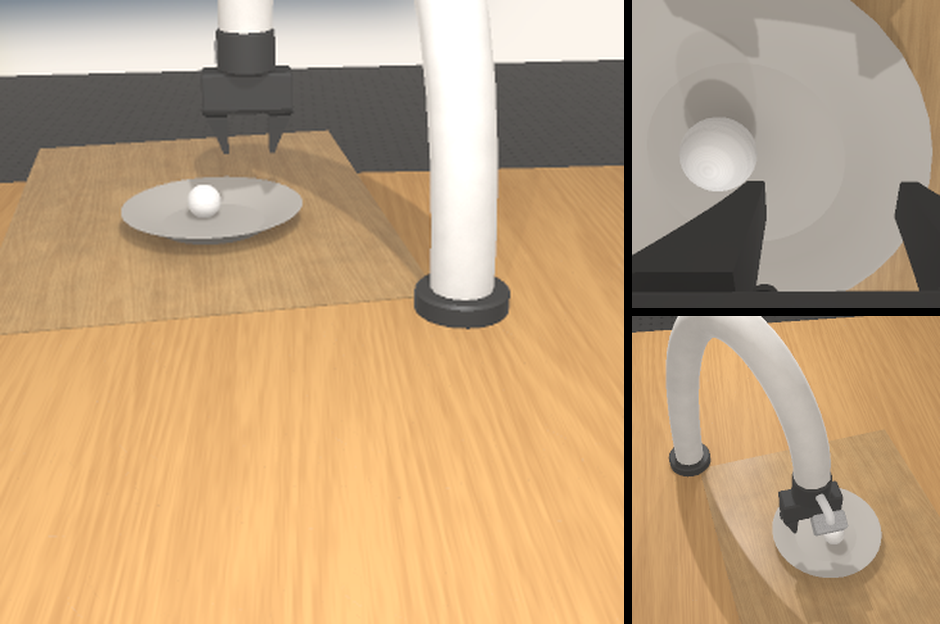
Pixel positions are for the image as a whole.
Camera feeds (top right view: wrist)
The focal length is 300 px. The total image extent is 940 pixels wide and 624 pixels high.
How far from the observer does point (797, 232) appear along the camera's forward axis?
0.207 meters

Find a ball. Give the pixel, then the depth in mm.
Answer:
[718,154], 145 mm

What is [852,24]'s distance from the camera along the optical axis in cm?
13.4

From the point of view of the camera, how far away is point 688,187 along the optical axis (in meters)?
0.199

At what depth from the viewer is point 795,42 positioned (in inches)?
5.91

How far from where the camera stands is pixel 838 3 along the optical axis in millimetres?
129

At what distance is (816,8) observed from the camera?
134mm

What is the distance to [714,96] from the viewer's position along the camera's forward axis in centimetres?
17.3

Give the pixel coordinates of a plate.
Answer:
[753, 72]

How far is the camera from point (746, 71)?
0.542 feet
